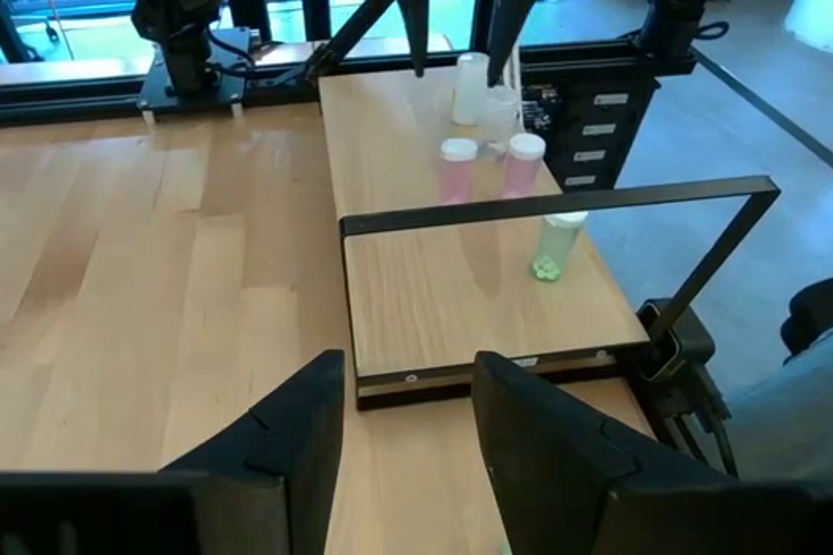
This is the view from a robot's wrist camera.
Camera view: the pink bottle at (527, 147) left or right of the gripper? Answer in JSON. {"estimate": "right"}
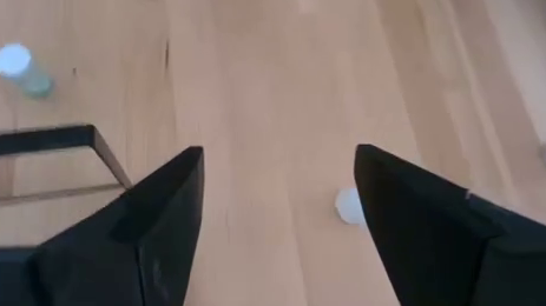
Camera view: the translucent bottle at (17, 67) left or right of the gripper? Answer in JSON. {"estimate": "left"}
